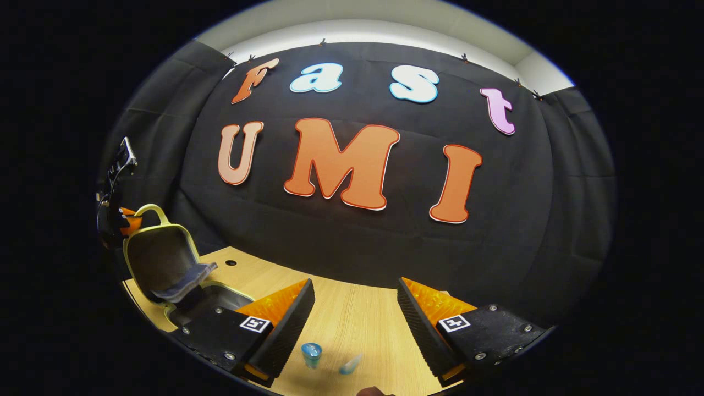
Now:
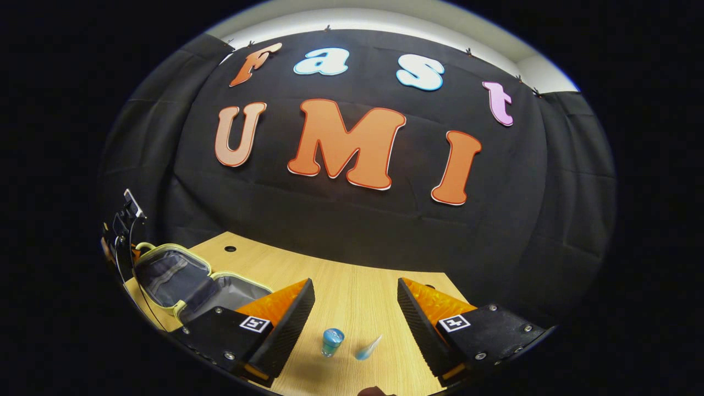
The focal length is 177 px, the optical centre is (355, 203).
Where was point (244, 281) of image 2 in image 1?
[238, 295]
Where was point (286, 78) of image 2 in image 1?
[283, 96]
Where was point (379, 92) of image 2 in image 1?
[372, 108]
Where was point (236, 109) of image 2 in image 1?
[237, 127]
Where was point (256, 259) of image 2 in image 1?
[254, 274]
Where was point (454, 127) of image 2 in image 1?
[451, 140]
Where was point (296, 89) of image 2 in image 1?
[292, 108]
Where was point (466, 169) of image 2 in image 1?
[466, 184]
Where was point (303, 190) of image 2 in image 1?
[299, 209]
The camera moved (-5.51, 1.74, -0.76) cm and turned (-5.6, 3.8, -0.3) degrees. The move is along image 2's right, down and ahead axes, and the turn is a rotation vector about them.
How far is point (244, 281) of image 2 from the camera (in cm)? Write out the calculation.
Match in image 1: (238, 295)
Lens distortion: too large to triangulate
Depth by eye: about 37.7 cm
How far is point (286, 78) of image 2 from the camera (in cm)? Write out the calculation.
Match in image 1: (283, 96)
Lens distortion: too large to triangulate
Depth by eye: about 49.5 cm
